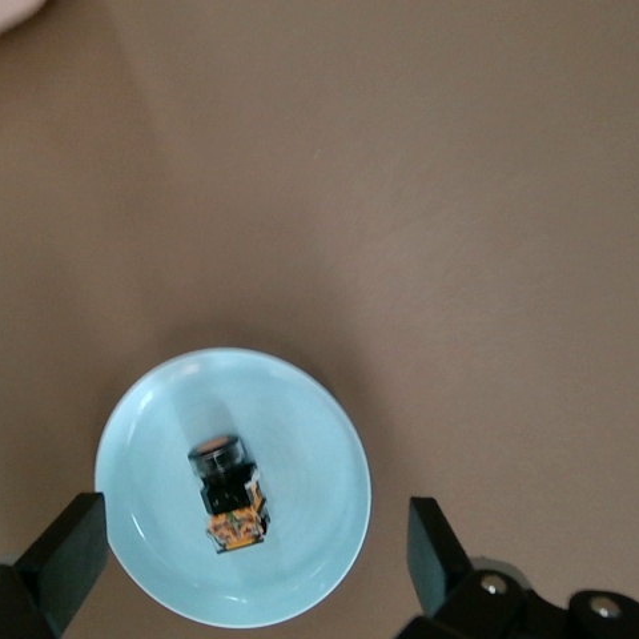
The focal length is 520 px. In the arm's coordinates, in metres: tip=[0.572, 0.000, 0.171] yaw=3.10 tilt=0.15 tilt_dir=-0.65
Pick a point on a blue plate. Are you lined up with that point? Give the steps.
Blue plate: pixel (203, 396)
Spot straight below the gripper: (311, 403)
Gap right in the picture ≈ -0.074 m
Gap up in the picture ≈ 0.005 m
Picture right, in the arm's axes = (cos(yaw), sin(yaw)) = (cos(3.10), sin(3.10)) = (-0.999, 0.042)
Picture up, in the arm's axes = (-sin(yaw), cos(yaw)) = (-0.042, -0.999)
Move = gap right × picture right + gap up × picture up = -0.074 × (-0.999, 0.042) + 0.005 × (-0.042, -0.999) = (0.074, -0.008) m
Goal = tip + move = (0.572, 0.000) + (0.074, -0.008) = (0.646, -0.008) m
Length of the move = √(0.074² + (-0.008)²) = 0.074 m
Lined up (within 0.02 m)? 0.074 ≥ 0.02, so no
